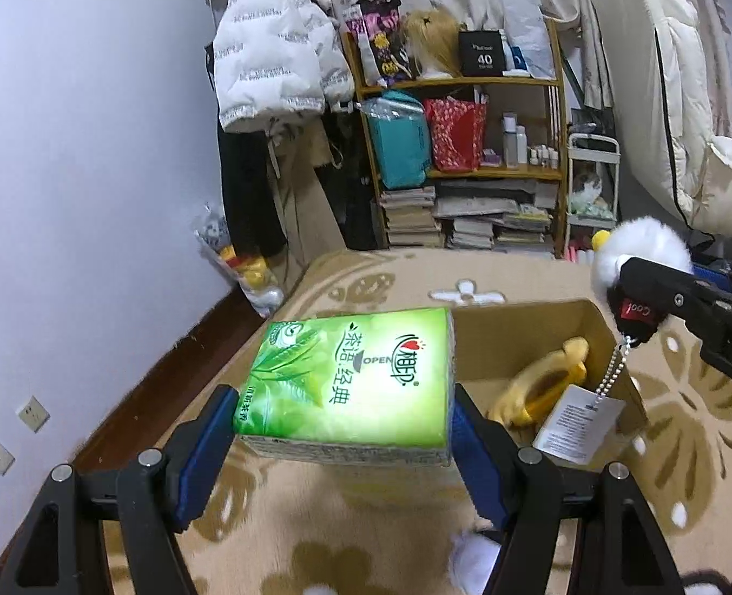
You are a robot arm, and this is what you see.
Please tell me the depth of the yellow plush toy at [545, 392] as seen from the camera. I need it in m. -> Estimated at 0.253 meters.
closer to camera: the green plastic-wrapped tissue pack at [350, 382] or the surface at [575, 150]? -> The green plastic-wrapped tissue pack at [350, 382] is in front.
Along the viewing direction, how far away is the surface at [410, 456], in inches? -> Roughly 3.5 inches.
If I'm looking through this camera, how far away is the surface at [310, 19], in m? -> Roughly 0.744 meters from the viewpoint.
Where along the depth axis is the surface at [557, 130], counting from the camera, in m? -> It's 0.921 meters away.
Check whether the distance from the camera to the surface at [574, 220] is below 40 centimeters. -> no
